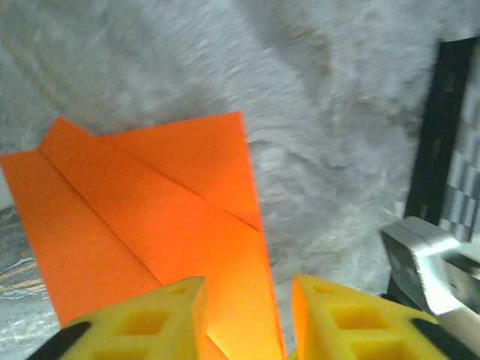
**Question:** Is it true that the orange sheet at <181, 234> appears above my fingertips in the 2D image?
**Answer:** yes

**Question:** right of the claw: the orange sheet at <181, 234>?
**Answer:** no

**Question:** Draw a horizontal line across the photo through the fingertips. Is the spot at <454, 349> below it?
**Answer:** yes

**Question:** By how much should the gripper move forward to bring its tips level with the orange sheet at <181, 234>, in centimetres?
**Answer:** 4.6 centimeters

